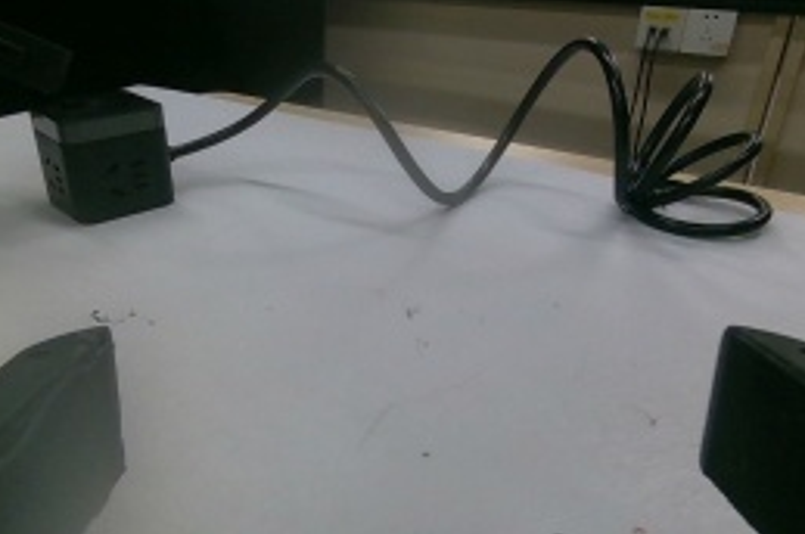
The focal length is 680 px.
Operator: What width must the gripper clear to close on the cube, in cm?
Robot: 7.0 cm
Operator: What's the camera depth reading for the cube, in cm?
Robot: 35.3 cm
